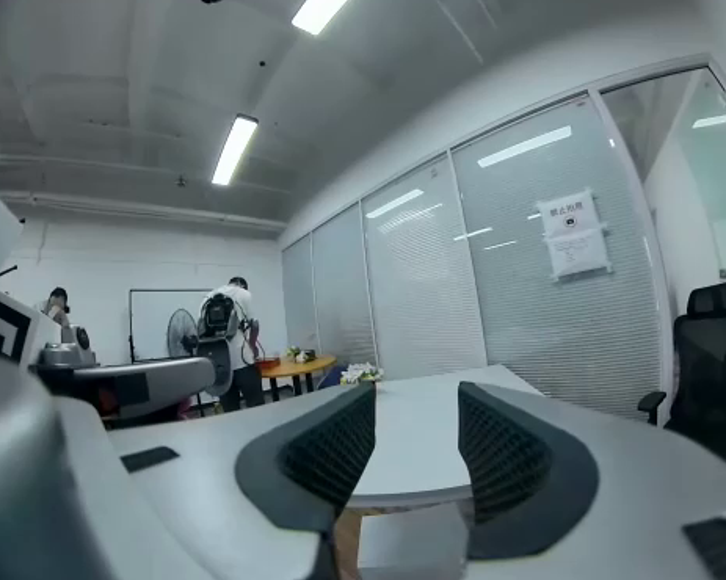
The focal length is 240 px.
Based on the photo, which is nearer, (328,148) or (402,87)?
(402,87)

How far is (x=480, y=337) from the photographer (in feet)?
5.04

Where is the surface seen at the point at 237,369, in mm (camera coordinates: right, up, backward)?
(-1125, -699, -2027)

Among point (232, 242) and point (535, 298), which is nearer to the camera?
point (535, 298)

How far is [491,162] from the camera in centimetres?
138.0

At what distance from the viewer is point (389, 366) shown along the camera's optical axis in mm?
2282

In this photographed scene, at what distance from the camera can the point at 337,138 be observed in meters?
2.96

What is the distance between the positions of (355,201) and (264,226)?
87.22 inches

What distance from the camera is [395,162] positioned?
6.960ft

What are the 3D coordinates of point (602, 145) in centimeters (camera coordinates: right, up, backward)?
(137.0, 85.9, -79.5)

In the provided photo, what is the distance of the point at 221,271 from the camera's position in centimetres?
395.9

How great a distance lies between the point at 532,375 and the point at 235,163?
3.45 meters

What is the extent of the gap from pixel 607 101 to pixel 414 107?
1688 millimetres

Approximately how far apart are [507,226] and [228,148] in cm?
273.9

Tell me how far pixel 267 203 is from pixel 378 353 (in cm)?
356.0

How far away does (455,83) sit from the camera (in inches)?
60.53

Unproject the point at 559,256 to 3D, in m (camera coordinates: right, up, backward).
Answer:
(1.153, 0.190, -1.096)

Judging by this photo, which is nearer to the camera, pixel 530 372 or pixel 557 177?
pixel 557 177

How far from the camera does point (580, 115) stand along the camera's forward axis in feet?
2.81

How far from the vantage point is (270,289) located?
432.6cm

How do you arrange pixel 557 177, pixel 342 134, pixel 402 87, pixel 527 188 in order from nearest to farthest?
pixel 557 177 < pixel 527 188 < pixel 402 87 < pixel 342 134

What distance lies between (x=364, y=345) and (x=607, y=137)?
2.74m

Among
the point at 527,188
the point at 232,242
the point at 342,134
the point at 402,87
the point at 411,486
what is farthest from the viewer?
the point at 232,242
